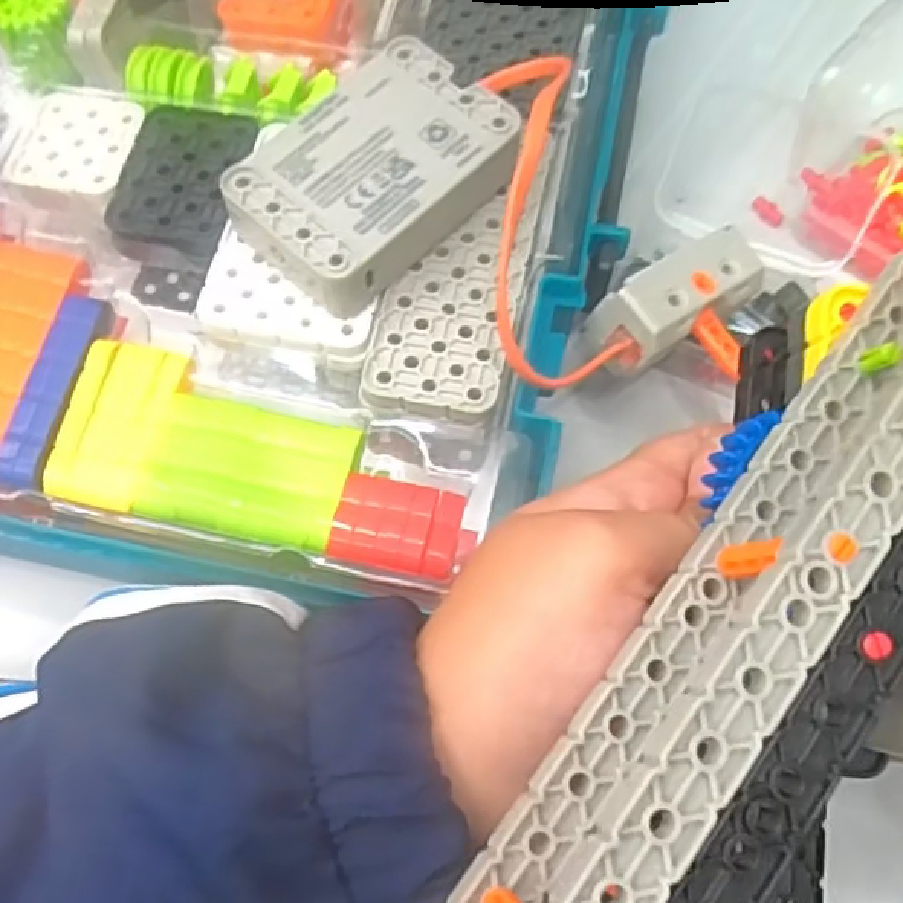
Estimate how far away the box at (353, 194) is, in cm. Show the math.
Edges: (269, 264), (476, 84)
Physical size ≈ 7.9 cm
Size in the image = √((476 − 269)² + (264 − 84)²) = 274 px
Focal length ≈ 880 px
Distance from the camera = focal length × physical size ÷ size in the image = 880 × 7.9 ÷ 274 = 25.4 cm
